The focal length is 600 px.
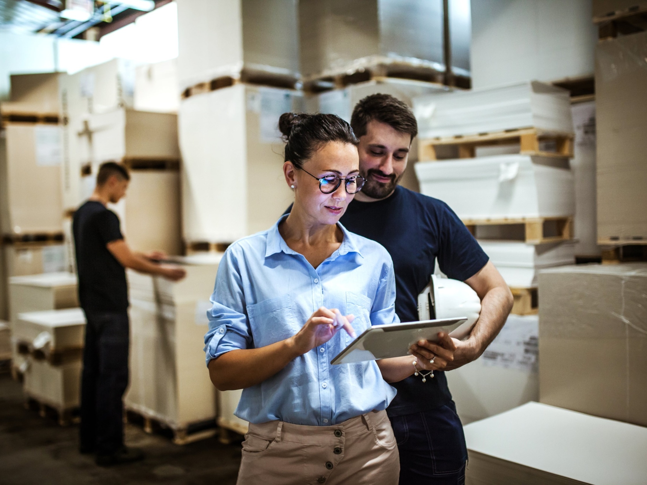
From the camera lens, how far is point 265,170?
4590mm

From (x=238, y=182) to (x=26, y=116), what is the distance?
416cm

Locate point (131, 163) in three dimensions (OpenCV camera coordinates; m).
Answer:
(-1.71, -0.70, 5.33)

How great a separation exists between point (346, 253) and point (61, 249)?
6.64m

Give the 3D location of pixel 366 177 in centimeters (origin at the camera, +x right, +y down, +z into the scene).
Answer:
(15, -23, 212)

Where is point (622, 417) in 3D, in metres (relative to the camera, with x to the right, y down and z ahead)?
(1.43, 0.83, 2.85)

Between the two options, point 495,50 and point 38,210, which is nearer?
point 495,50

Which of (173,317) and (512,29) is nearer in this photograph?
(512,29)

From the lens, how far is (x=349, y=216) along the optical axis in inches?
85.5

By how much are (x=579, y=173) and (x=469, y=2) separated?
4.15ft

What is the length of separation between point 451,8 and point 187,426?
3684 mm

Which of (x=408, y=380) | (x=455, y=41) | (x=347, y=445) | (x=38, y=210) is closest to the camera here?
(x=347, y=445)

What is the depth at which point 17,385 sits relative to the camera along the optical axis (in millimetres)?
6704

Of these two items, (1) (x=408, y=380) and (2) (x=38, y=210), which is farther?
(2) (x=38, y=210)

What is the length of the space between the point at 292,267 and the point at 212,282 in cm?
313

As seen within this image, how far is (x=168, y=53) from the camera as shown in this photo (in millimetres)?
7735

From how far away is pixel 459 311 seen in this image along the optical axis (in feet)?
6.48

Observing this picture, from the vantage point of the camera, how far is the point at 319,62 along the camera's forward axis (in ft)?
14.5

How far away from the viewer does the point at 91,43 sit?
8723 millimetres

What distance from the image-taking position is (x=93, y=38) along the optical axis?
8417 millimetres

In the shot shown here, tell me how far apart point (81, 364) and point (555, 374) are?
4.09 meters

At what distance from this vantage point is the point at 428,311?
2.02 meters

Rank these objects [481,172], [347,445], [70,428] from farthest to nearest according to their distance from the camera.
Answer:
[70,428], [481,172], [347,445]
